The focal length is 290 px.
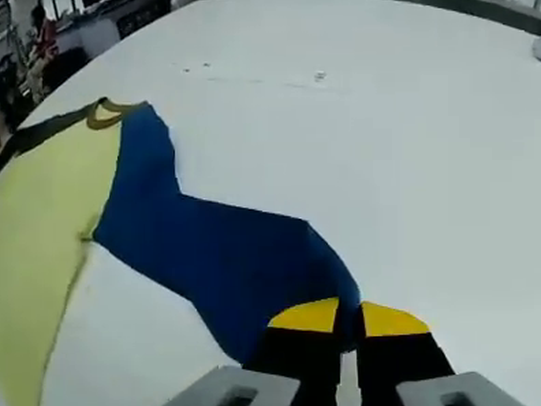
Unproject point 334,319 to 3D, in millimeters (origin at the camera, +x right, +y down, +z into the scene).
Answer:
(20, 41, 94)

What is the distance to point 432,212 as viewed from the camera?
20.6 centimetres

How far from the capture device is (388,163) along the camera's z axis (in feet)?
0.81

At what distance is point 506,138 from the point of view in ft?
0.79

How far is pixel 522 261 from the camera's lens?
6.24 inches

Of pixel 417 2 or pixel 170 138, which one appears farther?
pixel 417 2

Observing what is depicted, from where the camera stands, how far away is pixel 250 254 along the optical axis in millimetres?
195

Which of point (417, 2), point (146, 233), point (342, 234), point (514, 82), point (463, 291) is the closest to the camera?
point (463, 291)

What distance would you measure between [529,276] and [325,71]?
35.4 cm

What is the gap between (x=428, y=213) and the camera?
0.21m

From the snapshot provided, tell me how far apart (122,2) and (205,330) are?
93.23 inches

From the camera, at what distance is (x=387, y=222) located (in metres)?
0.21

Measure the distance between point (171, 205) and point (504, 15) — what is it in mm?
2543

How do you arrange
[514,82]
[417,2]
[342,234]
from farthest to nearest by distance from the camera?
[417,2] > [514,82] > [342,234]

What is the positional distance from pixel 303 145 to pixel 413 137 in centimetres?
11.4

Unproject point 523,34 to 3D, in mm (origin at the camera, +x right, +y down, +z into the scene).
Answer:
(688, -472, 469)

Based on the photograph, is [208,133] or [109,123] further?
[109,123]

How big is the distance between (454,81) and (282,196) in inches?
12.17

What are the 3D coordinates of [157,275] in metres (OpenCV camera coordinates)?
(-0.091, 0.058, 0.213)

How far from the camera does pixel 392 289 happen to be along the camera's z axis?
0.18m

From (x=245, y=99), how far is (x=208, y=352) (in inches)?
11.39

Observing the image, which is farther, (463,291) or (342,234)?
(342,234)

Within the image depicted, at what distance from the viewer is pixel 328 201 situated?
0.23 metres
